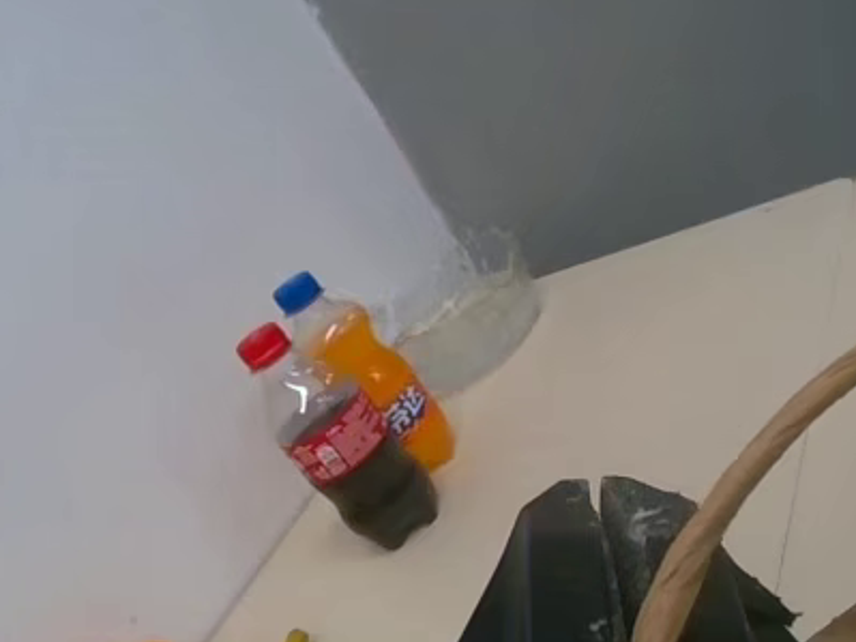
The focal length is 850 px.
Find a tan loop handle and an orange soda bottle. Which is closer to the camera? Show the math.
Tan loop handle: at (676, 585), depth ≈ 6.6 cm
Orange soda bottle: at (333, 329), depth ≈ 53.4 cm
Compare the depths: 6.6 < 53.4
Answer: tan loop handle
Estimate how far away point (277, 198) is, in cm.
69.3
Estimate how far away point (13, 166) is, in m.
0.525
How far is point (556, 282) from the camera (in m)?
0.756
